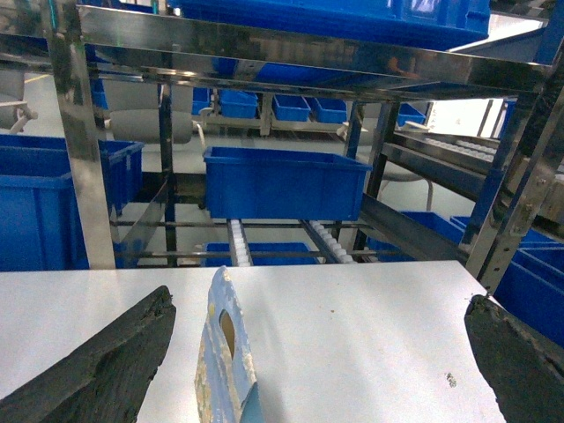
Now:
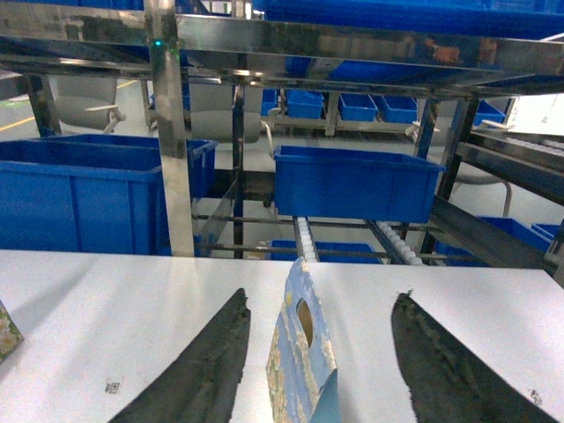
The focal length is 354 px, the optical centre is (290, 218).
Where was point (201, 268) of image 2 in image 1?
[123, 280]
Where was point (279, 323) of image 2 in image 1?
[205, 335]
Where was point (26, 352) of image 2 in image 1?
out of view
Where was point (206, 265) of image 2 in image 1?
[129, 277]
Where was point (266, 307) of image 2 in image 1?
[195, 317]
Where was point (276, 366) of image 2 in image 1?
[203, 380]
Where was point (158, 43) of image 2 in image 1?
[58, 36]
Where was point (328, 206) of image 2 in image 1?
[261, 207]
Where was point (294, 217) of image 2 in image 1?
[228, 220]
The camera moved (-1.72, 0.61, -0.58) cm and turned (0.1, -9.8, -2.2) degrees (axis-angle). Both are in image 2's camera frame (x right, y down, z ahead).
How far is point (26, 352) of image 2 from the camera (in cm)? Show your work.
In image 1: out of view, so can't triangulate
Depth ≈ 40.1 cm
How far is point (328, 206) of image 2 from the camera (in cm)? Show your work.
In image 1: (261, 207)
Lens distortion: small
Without the rotation = (261, 207) rotated by (-0.1, 9.8, 2.2) degrees = (322, 208)
Disparity in x = 322 − 328 = -6 px, too small to triangulate
Depth ≈ 100.0 cm
